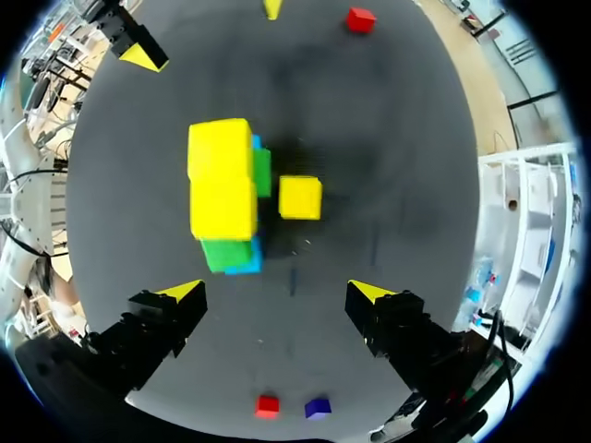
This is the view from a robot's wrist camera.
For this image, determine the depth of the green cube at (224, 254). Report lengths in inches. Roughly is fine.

5 inches.

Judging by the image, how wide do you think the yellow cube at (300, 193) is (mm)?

32 millimetres.

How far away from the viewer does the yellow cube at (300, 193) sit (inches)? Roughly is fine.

6 inches.

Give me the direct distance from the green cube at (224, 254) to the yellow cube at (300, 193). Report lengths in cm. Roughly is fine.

7 centimetres.

